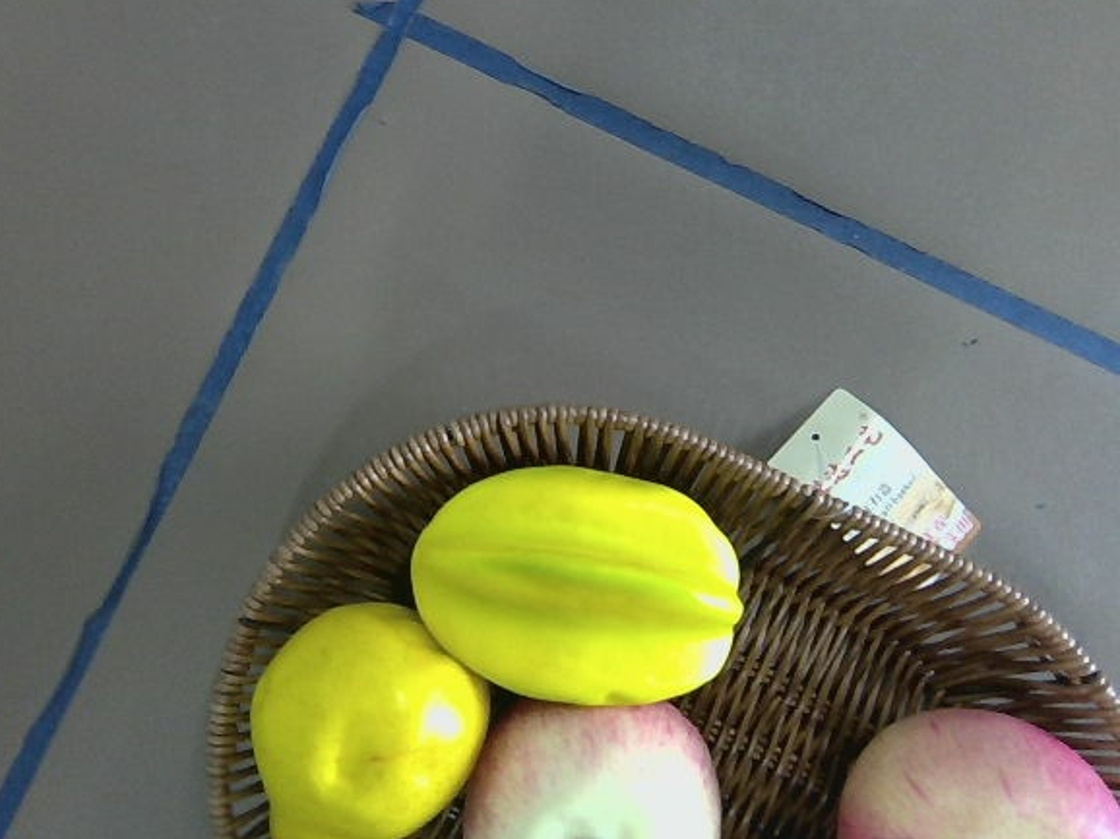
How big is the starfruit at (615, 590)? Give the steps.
Real size ≈ 10.1 cm
Edge pixels: (414, 562), (742, 609)
Size in pixels = √((742 - 414)² + (609 - 562)²) = 331 px
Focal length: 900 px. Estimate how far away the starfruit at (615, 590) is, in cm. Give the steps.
Depth = focal length × real size / size in pixels = 900 × 10.1 / 331 = 27.5 cm
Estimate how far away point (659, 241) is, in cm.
33.2
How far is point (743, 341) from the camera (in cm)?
33.1
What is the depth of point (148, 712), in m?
0.340
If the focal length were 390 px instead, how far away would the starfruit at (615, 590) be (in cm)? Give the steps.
Depth = focal length × real size / size in pixels = 390 × 10.1 / 331 = 11.9 cm
